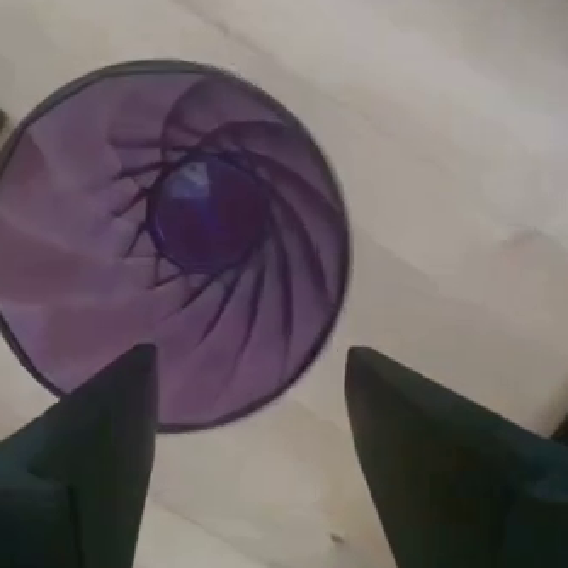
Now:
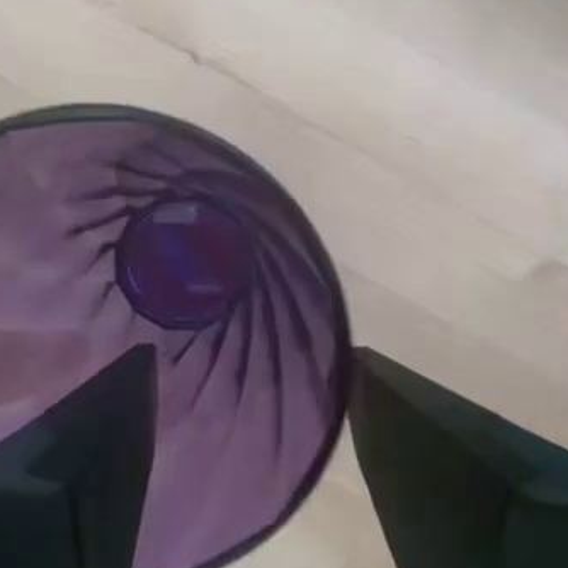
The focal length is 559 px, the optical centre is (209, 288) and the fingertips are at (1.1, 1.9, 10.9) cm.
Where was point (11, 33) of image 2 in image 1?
out of view
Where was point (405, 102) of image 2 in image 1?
[407, 81]
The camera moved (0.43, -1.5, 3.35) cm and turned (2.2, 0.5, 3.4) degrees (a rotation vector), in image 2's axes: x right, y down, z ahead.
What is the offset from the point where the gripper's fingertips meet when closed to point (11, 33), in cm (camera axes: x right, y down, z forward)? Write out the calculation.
Same point in image 1: out of view, so can't triangulate
Depth: about 23.8 cm
Right of the camera: about -8.6 cm
Down from the camera: about -11.0 cm
Offset = (right, down, depth) - fingertips = (-8.6, -11.0, 23.8) - (1.1, 1.9, 10.9) = (-9.7, -12.9, 12.9) cm
Between the fingers? no
